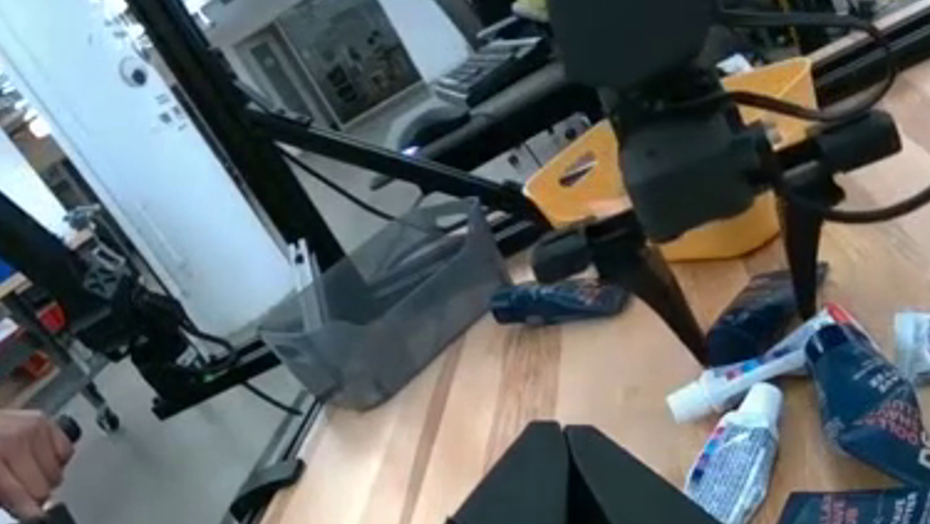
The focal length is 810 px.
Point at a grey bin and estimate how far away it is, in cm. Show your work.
Location: (363, 329)
Edges: (297, 377), (490, 237)
Apparent span = sqrt((490 - 297)^2 + (377 - 237)^2) = 238 px
Physical span: about 19.9 cm
Depth = focal length * physical span / apparent span = 810 * 19.9 / 238 = 67.7 cm
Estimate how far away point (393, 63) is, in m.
4.815
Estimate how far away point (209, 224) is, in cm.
344.4
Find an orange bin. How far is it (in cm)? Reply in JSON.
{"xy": [576, 187], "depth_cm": 67.3}
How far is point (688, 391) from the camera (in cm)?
40.3
